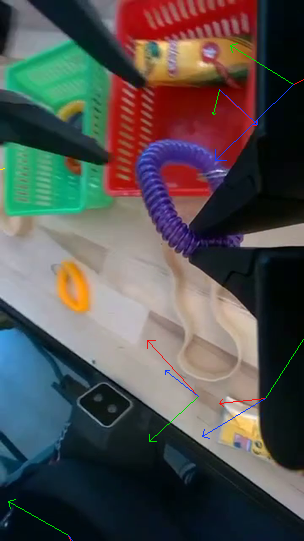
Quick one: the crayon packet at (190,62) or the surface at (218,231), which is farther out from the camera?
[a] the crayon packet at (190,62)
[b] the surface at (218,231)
[a] the crayon packet at (190,62)
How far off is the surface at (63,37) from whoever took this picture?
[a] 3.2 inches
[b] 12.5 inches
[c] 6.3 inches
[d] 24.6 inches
[b] 12.5 inches
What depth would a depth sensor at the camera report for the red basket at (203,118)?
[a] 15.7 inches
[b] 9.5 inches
[b] 9.5 inches
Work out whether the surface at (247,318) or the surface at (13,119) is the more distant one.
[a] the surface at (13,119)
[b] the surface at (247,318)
[b] the surface at (247,318)
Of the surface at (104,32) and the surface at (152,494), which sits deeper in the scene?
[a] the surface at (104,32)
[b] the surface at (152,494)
[b] the surface at (152,494)
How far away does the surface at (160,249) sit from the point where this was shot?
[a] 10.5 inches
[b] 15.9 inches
[a] 10.5 inches
